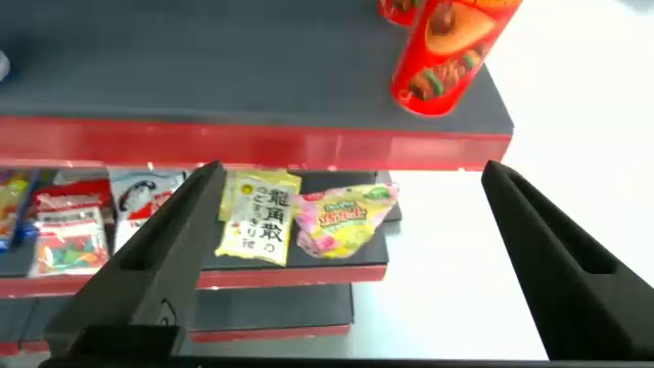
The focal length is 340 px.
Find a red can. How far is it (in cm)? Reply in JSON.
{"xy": [460, 26], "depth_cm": 24.0}
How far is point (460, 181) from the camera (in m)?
1.516
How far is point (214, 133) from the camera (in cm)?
27.2
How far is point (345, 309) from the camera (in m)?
1.014
